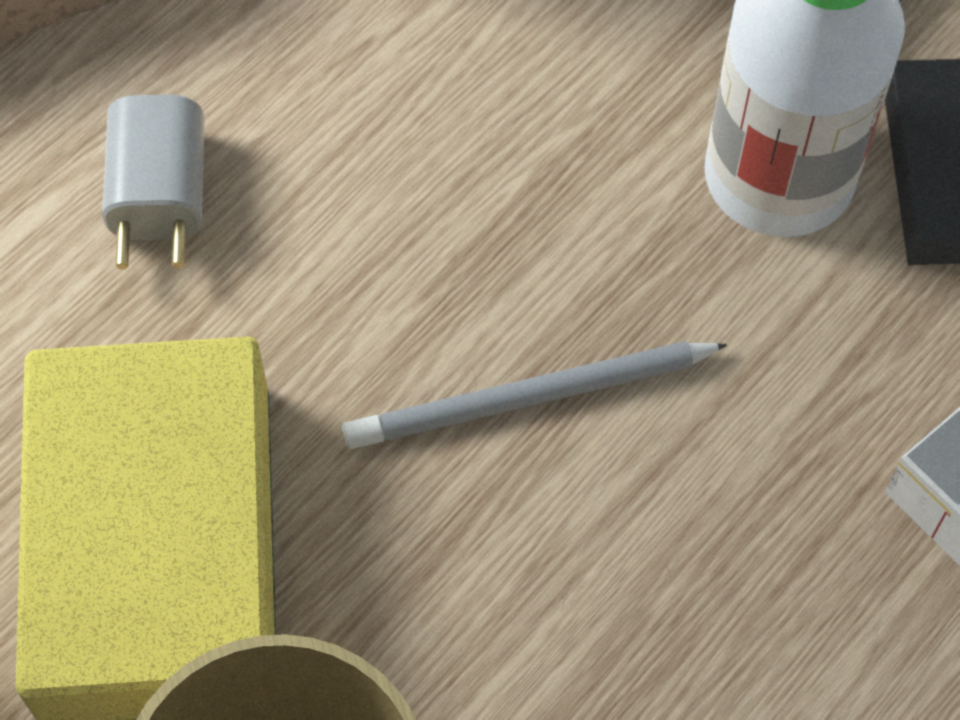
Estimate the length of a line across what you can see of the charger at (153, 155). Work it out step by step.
True span: about 5.0 cm
Opposite edges: (151, 239), (155, 95)
Span in the image = sqrt((155 - 151)^2 + (239 - 95)^2) = 144 px
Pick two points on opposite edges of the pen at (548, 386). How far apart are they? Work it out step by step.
True span: about 13.2 cm
Opposite edges: (343, 436), (726, 344)
Span in the image = sqrt((726 - 343)^2 + (436 - 344)^2) = 394 px
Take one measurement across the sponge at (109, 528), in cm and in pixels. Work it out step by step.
True span: about 7.7 cm
Opposite edges: (20, 528), (272, 528)
Span in the image = 272 - 20 = 252 px
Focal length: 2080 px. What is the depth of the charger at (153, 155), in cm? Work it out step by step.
Depth = focal length * true span / span in the image = 2080 * 5.0 / 144 = 72.2 cm
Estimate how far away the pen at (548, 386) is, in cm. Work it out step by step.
Depth = focal length * true span / span in the image = 2080 * 13.2 / 394 = 69.7 cm
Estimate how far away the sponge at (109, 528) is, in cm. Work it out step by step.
Depth = focal length * true span / span in the image = 2080 * 7.7 / 252 = 63.6 cm
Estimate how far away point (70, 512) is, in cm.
63.6
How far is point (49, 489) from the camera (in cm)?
63.9
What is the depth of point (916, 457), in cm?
65.4
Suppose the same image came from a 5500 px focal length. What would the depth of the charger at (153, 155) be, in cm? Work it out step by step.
Depth = focal length * true span / span in the image = 5500 * 5.0 / 144 = 191.0 cm
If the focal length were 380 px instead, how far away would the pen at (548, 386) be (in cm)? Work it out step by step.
Depth = focal length * true span / span in the image = 380 * 13.2 / 394 = 12.7 cm
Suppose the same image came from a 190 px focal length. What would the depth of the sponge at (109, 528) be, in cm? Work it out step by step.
Depth = focal length * true span / span in the image = 190 * 7.7 / 252 = 5.8 cm
